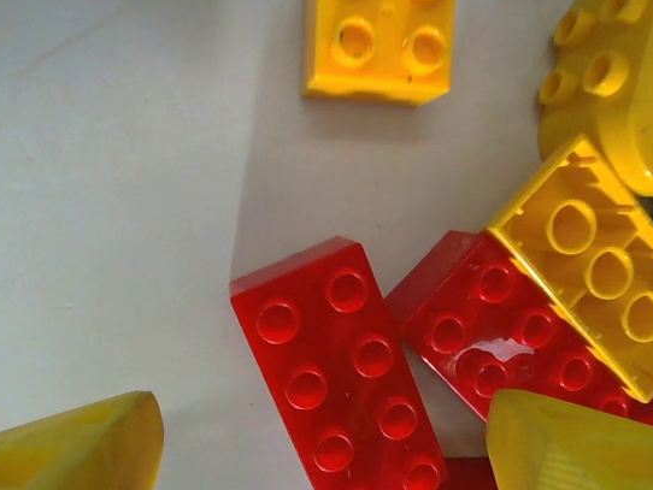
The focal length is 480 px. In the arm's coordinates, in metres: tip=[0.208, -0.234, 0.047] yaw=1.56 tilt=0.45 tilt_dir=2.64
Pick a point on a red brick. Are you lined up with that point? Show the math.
Red brick: at (340, 384)
Spot straight below the gripper: (315, 398)
Error right in the image ≈ 0.006 m
Error up in the image ≈ 0.002 m
Image right, in the arm's axes = (cos(yaw), sin(yaw)) = (cos(1.56), sin(1.56)) = (0.011, 1.000)
Image up, in the arm's axes = (-sin(yaw), cos(yaw)) = (-1.000, 0.011)
Move = error right × image right + error up × image up = 0.006 × (0.011, 1.000) + 0.002 × (-1.000, 0.011) = (-0.002, 0.006) m
Target = tip + move = (0.208, -0.234) + (-0.002, 0.006) = (0.206, -0.228) m
Distance to move = √((-0.002)² + 0.006²) = 0.006 m
Lined up (within 0.02 m)? 0.006 < 0.02, so yes
